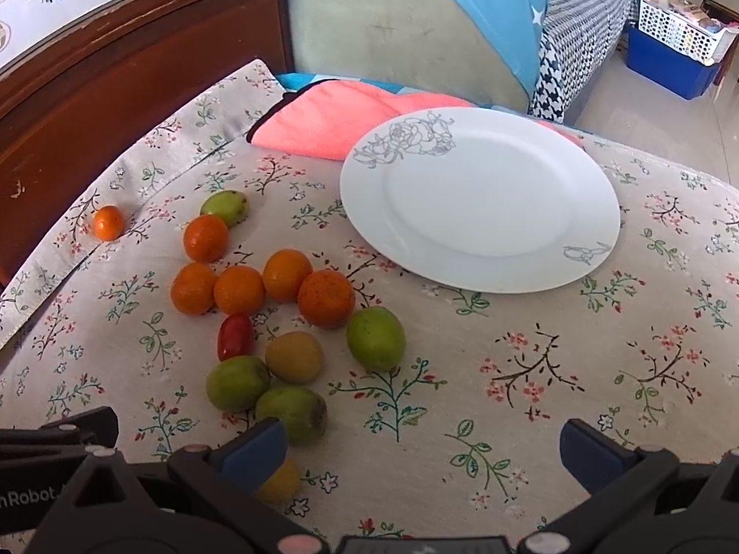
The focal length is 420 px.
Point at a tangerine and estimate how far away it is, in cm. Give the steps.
Position in the image: (326, 298)
Edge pixels: (313, 325), (339, 272)
Span in pixels = √((339 − 313)² + (325 − 272)²) = 59 px
Actual span ≈ 3.2 cm
Distance = focal length × actual span / span in pixels = 420 × 3.2 / 59 = 22.8 cm
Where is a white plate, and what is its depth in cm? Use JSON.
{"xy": [477, 199], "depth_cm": 29.2}
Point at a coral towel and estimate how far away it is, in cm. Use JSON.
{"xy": [320, 120], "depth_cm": 33.1}
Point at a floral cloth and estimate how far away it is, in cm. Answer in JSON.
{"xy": [659, 347], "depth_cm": 23.4}
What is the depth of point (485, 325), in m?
0.235
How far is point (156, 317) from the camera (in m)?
0.236
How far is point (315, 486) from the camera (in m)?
0.185
